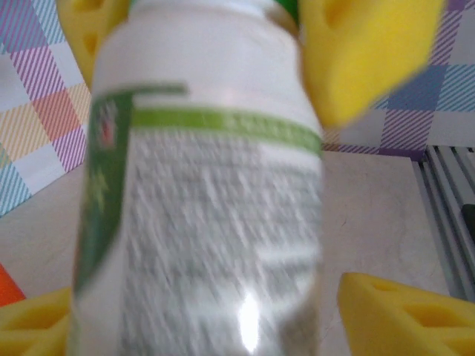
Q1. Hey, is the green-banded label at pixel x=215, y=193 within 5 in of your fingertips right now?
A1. yes

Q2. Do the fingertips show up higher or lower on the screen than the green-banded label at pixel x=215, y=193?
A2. lower

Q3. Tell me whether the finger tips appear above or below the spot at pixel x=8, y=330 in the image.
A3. above

